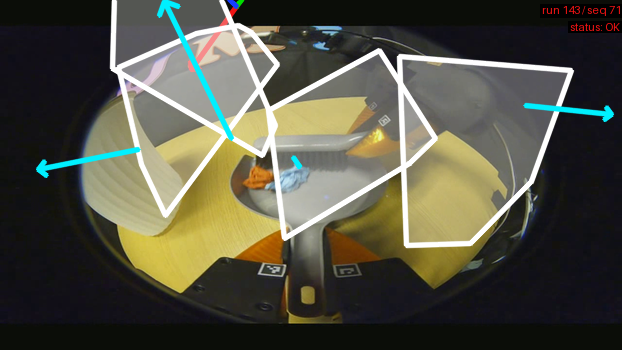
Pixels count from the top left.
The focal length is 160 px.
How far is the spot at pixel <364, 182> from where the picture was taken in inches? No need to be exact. 8 inches
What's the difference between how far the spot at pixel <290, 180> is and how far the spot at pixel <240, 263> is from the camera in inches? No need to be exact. 5 inches
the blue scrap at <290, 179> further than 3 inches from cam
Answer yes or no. yes
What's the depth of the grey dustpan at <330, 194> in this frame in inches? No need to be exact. 8 inches
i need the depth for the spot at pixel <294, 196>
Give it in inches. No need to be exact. 8 inches
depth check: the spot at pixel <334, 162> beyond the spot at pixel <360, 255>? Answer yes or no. yes
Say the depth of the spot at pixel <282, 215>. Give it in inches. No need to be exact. 7 inches
